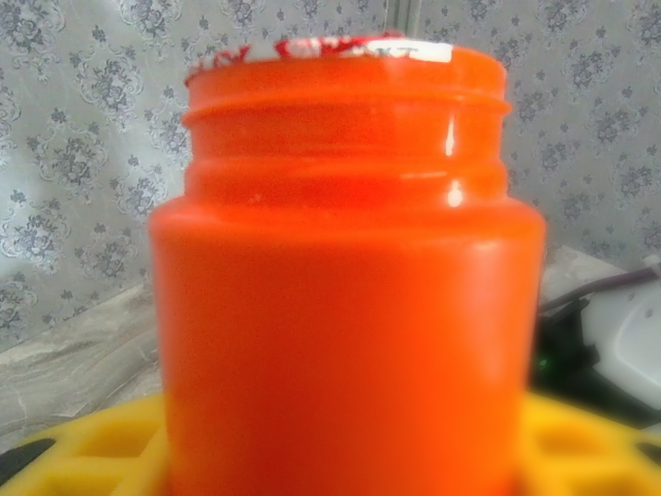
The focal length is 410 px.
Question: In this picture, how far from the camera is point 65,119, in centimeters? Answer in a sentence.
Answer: Seen from the camera, point 65,119 lies at a depth of 39.4 cm.

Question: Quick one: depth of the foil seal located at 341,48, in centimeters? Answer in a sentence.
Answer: Along the camera's viewing axis, the foil seal located at 341,48 is 4.6 cm out.

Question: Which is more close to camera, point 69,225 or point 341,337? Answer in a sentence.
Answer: In the comparison between point 69,225 and point 341,337, the closer to the camera is point 341,337.

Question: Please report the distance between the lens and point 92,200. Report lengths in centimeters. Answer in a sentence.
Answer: Point 92,200 is at a depth of 44.4 cm.

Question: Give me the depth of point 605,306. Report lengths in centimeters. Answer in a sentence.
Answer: As far as I can tell, point 605,306 is 24.7 cm from the camera.

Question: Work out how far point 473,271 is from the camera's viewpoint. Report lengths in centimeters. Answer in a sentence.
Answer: Looking through the camera, point 473,271 is about 4.8 cm away.

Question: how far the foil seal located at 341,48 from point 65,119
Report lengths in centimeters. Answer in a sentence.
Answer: distance from the foil seal located at 341,48 to point 65,119 is roughly 45.0 cm

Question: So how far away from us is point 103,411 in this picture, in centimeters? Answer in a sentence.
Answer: The distance from the camera to point 103,411 is 7.2 cm.

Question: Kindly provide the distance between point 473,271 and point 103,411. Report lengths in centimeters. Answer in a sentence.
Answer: The segment joining point 473,271 and point 103,411 has a length of 6.8 cm.

